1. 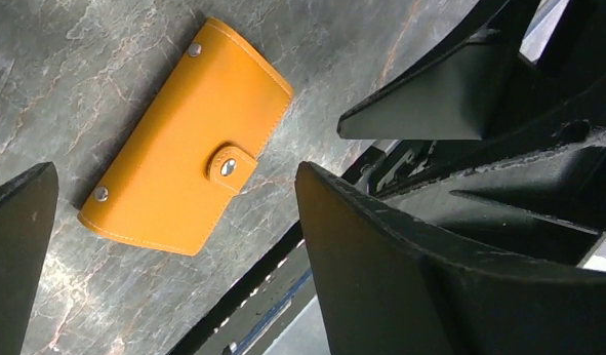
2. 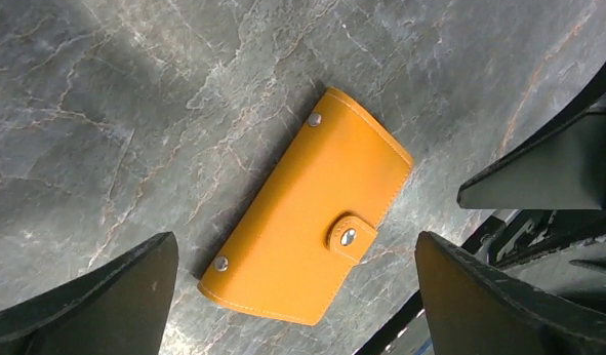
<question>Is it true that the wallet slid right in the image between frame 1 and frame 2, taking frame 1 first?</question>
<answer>yes</answer>
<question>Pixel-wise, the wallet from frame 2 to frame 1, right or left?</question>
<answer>left</answer>
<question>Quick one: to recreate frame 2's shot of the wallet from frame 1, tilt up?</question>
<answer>yes</answer>
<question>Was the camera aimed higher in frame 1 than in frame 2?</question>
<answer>no</answer>
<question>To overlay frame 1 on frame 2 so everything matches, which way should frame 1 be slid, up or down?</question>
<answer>down</answer>
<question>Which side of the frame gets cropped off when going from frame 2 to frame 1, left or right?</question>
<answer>left</answer>
